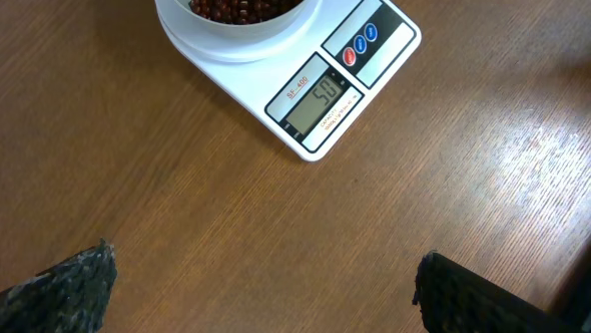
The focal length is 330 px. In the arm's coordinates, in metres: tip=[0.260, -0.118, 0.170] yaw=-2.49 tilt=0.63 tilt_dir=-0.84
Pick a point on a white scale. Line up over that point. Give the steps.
White scale: pixel (318, 72)
Where the gripper would land: (281, 229)
Offset right in the picture ≈ 0.032 m
Offset up in the picture ≈ 0.131 m
Picture right, in the arm's axes = (cos(yaw), sin(yaw)) = (cos(-2.49), sin(-2.49)) = (-0.795, -0.606)
Picture up, in the arm's axes = (-sin(yaw), cos(yaw)) = (0.606, -0.795)
Move = offset right × picture right + offset up × picture up = 0.032 × (-0.795, -0.606) + 0.131 × (0.606, -0.795) = (0.054, -0.124) m
Target = tip + move = (0.260, -0.118) + (0.054, -0.124) = (0.314, -0.242) m
Length of the move = √(0.054² + (-0.124)²) = 0.135 m
Already lined up (within 0.02 m)? 0.135 ≥ 0.02, so no
